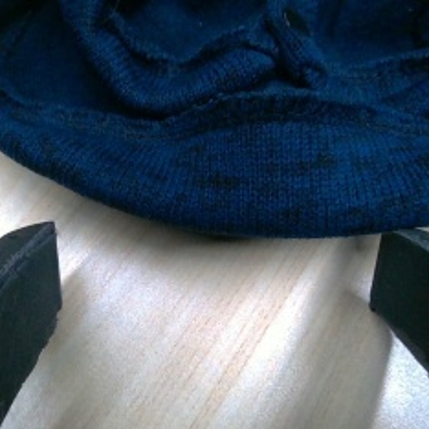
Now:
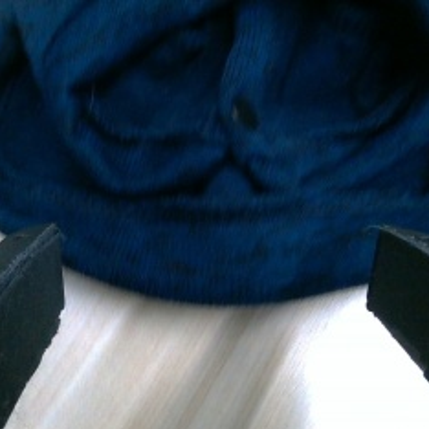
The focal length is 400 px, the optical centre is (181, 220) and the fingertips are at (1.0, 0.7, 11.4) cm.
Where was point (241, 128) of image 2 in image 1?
[295, 32]
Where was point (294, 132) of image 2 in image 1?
[351, 63]
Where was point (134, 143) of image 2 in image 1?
[163, 69]
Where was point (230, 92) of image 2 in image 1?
[279, 1]
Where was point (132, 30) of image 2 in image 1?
out of view
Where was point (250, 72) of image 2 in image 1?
out of view
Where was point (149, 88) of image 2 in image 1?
[182, 12]
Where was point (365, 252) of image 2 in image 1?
out of view
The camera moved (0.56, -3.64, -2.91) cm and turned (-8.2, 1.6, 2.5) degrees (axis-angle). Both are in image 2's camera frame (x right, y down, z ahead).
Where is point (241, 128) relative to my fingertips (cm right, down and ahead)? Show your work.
Match in image 1: (295, 32)
Lens distortion: small
With the camera's turn undone = (295, 32) rotated by (8.2, -1.6, -2.5) degrees = (282, -47)
Disparity in y = -47 - 128 = -175 px
Pixels from centre = -47 - 220 = -267 px
Depth = (focal length × move down - pixels from centre × move ahead) / disparity = (400 × (-3.64) - (-267) × (-2.91)) / (-175) = (-1456 - 776.97) / (-175) = -2232.97 / (-175) = 12.8 cm
Right of the camera = (x - centre x) × depth / focal length = (241 - 181) × 12.8 / 400 = 1.9 cm
Down from the camera = (y - centre y) × depth / focal length = (128 - 220) × 12.8 / 400 = -2.9 cm
Offset = (right, down, depth) - fingertips = (1.9, -2.9, 12.8) - (1.0, 0.7, 11.4) = (0.9, -3.6, 1.4) cm
Would closing now pinch that exact spot? no
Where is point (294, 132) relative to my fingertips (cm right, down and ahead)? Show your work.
Match in image 1: (351, 63)
Lens distortion: small
With the camera's turn undone = (351, 63) rotated by (8.2, -1.6, -2.5) degrees = (341, -13)
Disparity in y = -13 - 132 = -145 px
Pixels from centre = -13 - 220 = -233 px
Depth = (focal length × move down - pixels from centre × move ahead) / disparity = (400 × (-3.64) - (-233) × (-2.91)) / (-145) = (-1456 - 678.03) / (-145) = -2134.03 / (-145) = 14.7 cm
Right of the camera = (x - centre x) × depth / focal length = (294 - 181) × 14.7 / 400 = 4.2 cm
Down from the camera = (y - centre y) × depth / focal length = (132 - 220) × 14.7 / 400 = -3.2 cm
Offset = (right, down, depth) - fingertips = (4.2, -3.2, 14.7) - (1.0, 0.7, 11.4) = (3.2, -3.9, 3.3) cm
Would closing now pinch that exact spot? no
